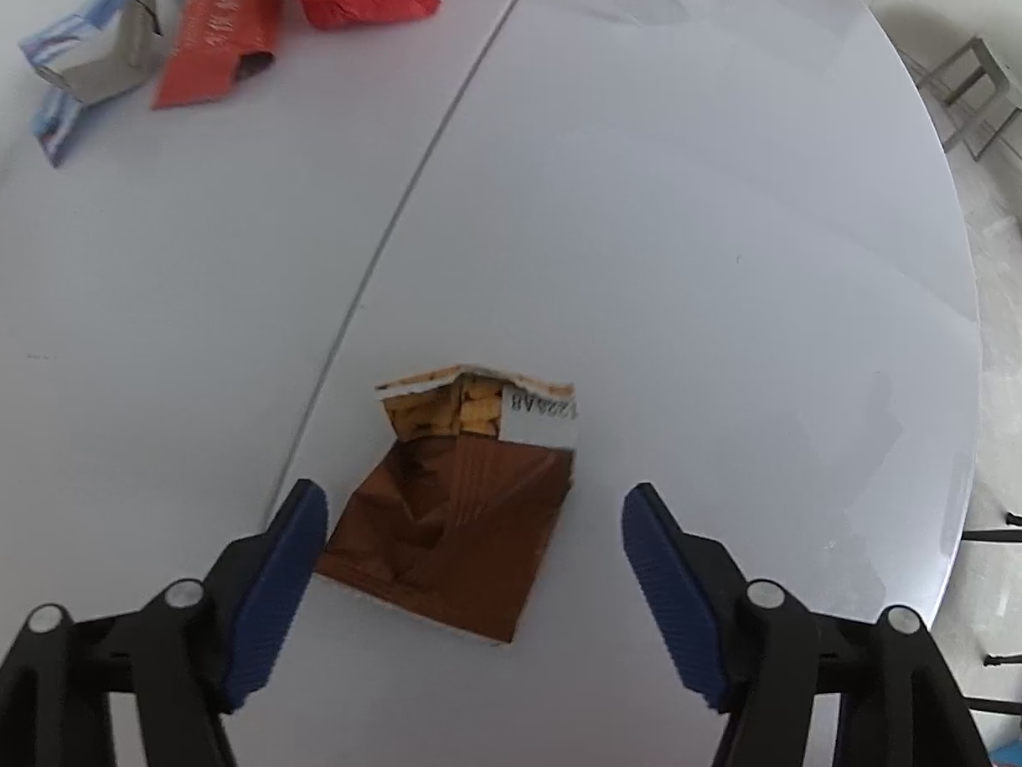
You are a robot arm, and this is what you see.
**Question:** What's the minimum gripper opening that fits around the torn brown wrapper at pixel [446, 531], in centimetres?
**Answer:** 4.3cm

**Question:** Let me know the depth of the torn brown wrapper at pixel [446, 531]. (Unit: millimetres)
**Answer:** 111mm

